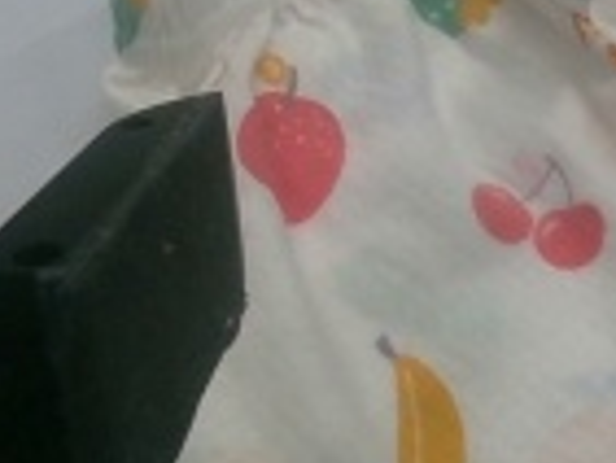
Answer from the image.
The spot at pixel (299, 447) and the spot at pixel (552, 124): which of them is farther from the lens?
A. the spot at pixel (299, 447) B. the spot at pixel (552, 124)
B
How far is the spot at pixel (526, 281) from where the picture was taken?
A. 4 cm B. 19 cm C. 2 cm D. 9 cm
B
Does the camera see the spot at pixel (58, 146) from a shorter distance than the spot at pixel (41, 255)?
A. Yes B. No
B
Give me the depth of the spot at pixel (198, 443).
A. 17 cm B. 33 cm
A
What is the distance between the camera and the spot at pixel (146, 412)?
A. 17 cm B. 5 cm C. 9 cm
C
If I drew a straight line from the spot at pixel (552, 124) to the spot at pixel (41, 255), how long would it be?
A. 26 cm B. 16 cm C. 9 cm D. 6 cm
B
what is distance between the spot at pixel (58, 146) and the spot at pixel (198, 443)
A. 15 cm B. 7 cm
B
